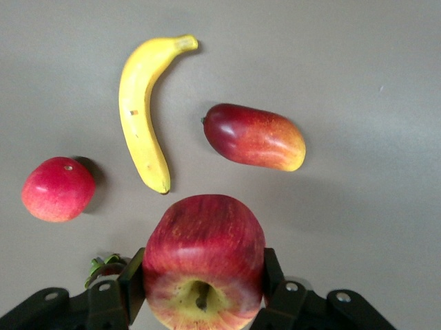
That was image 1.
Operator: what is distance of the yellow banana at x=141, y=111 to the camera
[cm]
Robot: 30.7 cm
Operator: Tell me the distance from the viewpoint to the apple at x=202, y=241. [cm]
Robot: 12.9 cm
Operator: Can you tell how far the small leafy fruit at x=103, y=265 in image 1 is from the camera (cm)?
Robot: 36.4 cm
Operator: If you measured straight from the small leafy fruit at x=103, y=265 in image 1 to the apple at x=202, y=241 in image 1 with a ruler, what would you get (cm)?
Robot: 29.7 cm
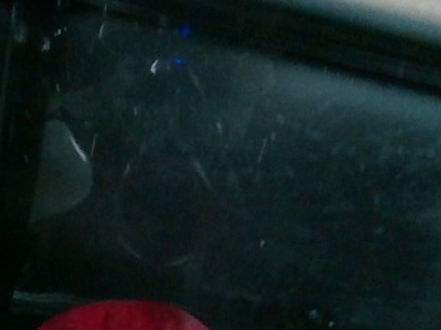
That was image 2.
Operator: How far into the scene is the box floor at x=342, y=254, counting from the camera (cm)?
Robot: 25.0 cm
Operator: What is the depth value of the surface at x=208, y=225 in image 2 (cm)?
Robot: 24.6 cm
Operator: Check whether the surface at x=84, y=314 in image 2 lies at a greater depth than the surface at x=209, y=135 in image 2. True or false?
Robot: False
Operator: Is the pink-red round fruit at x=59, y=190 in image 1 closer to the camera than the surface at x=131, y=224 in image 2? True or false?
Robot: False
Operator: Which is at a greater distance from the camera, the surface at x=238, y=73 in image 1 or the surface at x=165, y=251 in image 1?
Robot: The surface at x=238, y=73 in image 1
